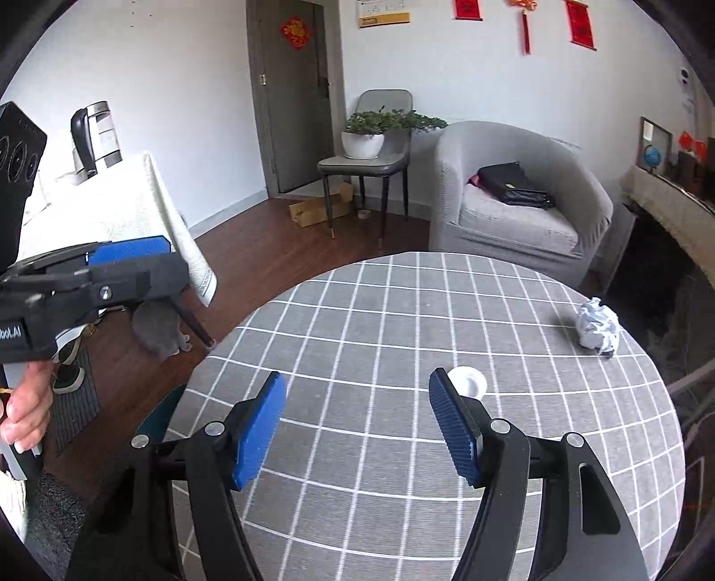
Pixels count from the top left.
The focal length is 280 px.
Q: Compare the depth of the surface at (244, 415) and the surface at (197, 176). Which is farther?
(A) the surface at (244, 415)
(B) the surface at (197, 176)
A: B
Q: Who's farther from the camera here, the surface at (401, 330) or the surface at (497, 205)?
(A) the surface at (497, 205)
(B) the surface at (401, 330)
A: A
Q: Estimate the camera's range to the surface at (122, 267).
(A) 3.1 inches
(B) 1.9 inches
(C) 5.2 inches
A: A
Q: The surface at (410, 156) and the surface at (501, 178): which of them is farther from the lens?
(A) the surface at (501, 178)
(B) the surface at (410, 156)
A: B
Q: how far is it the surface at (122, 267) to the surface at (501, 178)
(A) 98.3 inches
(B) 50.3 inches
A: B
